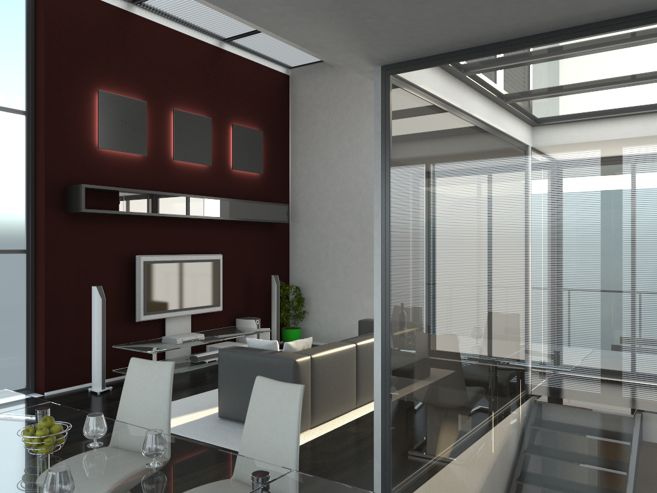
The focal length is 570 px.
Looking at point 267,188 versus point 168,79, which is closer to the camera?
point 168,79

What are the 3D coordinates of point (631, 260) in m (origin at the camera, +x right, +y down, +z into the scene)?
(1.43, 0.07, 2.70)

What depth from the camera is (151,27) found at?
7.29 meters

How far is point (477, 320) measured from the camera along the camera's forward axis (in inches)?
123

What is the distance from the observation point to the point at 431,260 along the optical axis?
129 inches

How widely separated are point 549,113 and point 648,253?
0.83m

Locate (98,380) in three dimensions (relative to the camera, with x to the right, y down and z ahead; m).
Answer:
(-2.53, 1.48, 6.25)

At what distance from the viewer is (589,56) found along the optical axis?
280 cm

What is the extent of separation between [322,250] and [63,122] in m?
4.33

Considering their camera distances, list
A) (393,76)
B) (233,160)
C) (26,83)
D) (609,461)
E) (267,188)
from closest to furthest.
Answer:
(609,461) < (393,76) < (26,83) < (233,160) < (267,188)

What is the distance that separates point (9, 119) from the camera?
6.04m

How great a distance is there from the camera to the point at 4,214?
19.6 feet

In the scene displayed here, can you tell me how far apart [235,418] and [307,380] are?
31.6 inches

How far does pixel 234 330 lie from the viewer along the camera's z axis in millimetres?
8002

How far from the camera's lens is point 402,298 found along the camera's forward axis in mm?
3375

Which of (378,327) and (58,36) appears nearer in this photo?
(378,327)

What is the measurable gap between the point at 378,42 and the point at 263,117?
625cm

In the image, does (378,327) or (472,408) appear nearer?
(472,408)

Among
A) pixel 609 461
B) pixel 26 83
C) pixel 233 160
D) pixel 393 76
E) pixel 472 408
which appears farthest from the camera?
pixel 233 160

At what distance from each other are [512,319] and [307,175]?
6.74 meters

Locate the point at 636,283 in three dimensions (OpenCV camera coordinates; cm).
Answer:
(145, 17, 268)

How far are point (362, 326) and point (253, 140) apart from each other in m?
3.46

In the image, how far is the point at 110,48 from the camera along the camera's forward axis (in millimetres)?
6791
